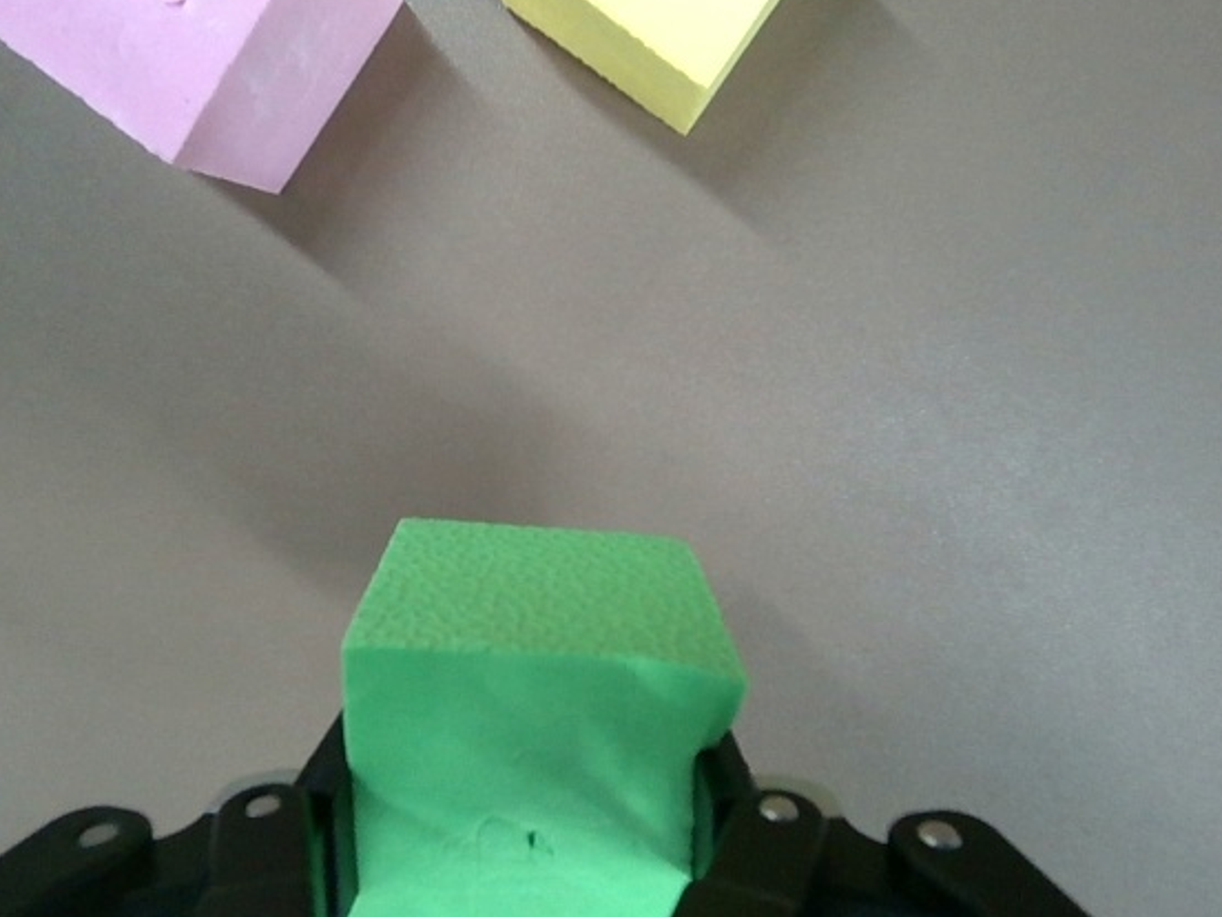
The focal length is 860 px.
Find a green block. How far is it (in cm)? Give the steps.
Position in the image: (545, 676)
Edge pixels: (348, 738), (705, 746)
Span in the image = √((705 − 348)² + (746 − 738)²) = 357 px
Physical span ≈ 5.3 cm
Distance = focal length × physical span / span in the image = 860 × 5.3 / 357 = 12.8 cm
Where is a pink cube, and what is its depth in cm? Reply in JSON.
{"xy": [215, 23], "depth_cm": 17.6}
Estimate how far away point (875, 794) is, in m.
0.262
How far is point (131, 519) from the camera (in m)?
0.258
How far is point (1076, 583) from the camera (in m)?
0.248
